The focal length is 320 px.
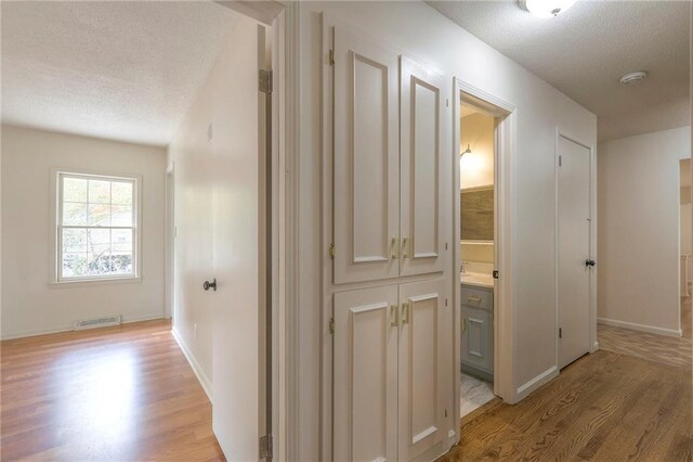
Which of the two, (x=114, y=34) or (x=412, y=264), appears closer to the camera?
(x=412, y=264)

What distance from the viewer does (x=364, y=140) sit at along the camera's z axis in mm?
1422

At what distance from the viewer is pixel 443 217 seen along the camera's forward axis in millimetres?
1775

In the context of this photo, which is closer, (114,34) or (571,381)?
(114,34)

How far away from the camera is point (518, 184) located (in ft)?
7.55

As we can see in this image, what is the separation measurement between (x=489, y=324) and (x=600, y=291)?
2977 mm

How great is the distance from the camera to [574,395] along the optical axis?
240cm

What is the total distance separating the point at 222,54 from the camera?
7.09ft

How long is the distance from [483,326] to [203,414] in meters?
2.16

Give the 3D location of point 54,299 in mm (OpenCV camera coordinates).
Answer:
(-3610, 851, 3936)

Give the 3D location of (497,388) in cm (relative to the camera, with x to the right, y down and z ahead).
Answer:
(111, 116, 234)

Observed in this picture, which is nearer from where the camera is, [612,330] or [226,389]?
[226,389]

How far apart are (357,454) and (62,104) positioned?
13.0ft

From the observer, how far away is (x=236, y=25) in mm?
1917

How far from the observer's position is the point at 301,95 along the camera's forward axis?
1253 millimetres

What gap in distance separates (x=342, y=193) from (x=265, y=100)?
0.53 m

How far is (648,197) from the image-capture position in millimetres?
3895

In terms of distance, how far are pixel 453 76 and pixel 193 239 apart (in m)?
2.40

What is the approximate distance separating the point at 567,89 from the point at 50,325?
614 cm

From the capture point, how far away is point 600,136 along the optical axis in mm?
4016

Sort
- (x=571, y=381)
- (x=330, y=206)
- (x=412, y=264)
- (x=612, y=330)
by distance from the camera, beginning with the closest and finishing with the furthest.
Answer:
1. (x=330, y=206)
2. (x=412, y=264)
3. (x=571, y=381)
4. (x=612, y=330)

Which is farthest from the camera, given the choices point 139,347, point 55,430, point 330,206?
point 139,347

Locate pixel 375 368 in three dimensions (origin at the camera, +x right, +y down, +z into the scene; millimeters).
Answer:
(132, 630, 1463)
